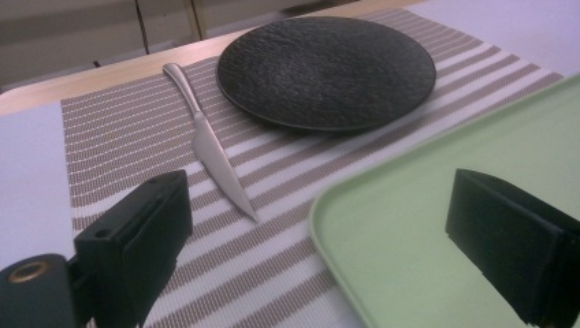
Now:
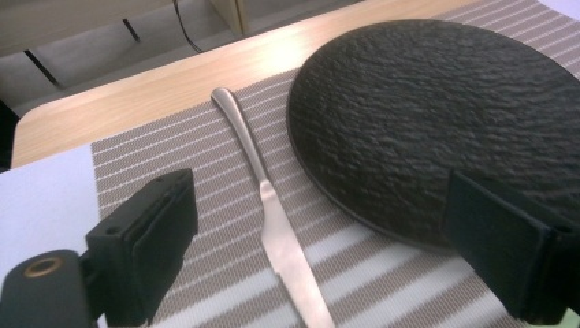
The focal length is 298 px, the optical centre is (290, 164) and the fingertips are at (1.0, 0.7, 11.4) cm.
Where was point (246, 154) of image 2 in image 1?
[187, 100]
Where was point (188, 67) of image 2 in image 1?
[146, 60]
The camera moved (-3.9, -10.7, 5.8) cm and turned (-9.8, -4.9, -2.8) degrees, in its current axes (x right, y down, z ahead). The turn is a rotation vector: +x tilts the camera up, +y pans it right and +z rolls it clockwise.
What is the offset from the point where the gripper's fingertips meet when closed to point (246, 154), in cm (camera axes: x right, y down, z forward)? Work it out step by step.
Same point in image 1: (187, 100)
Lens distortion: small
Without the rotation = (187, 100) rotated by (9.8, 4.9, 2.8) degrees = (215, 42)
Parallax in y = 42 - 154 = -112 px
Pixels from centre = 42 - 164 = -122 px
Depth = (focal length * move down - pixels from centre * move ahead) / parallax = (298 * (-10.7) - (-122) * 5.8) / (-112) = (-3188.6 - (-707.6)) / (-112) = -2481 / (-112) = 22.2 cm
Right of the camera = (x - centre x) * depth / focal length = (246 - 290) * 22.2 / 298 = -3.3 cm
Down from the camera = (y - centre y) * depth / focal length = (154 - 164) * 22.2 / 298 = -0.7 cm
Offset = (right, down, depth) - fingertips = (-3.3, -0.7, 22.2) - (1.0, 0.7, 11.4) = (-4.3, -1.4, 10.8) cm
Would closing now pinch that exact spot? no
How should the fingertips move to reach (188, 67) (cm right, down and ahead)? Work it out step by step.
Same point in image 1: (146, 60)
Lens distortion: small
Without the rotation = (146, 60) rotated by (9.8, 4.9, 2.8) degrees = (173, -3)
Parallax in y = -3 - 67 = -70 px
Pixels from centre = -3 - 164 = -167 px
Depth = (focal length * move down - pixels from centre * move ahead) / parallax = (298 * (-10.7) - (-167) * 5.8) / (-70) = (-3188.6 - (-968.6)) / (-70) = -2220 / (-70) = 31.7 cm
Right of the camera = (x - centre x) * depth / focal length = (188 - 290) * 31.7 / 298 = -10.9 cm
Down from the camera = (y - centre y) * depth / focal length = (67 - 164) * 31.7 / 298 = -10.3 cm
Offset = (right, down, depth) - fingertips = (-10.9, -10.3, 31.7) - (1.0, 0.7, 11.4) = (-11.9, -11.0, 20.3) cm
Would closing now pinch that exact spot? no
